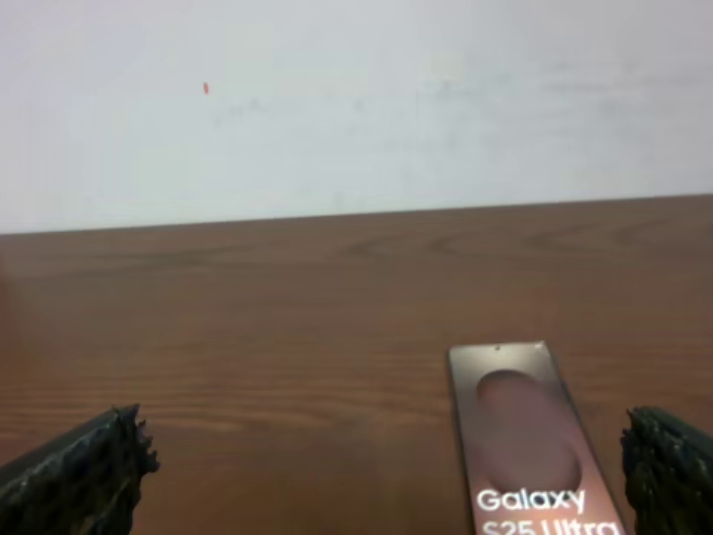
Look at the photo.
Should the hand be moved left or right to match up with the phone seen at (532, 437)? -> right
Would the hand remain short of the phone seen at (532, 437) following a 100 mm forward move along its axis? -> yes
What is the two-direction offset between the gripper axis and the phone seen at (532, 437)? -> right: 98 mm, down: 150 mm
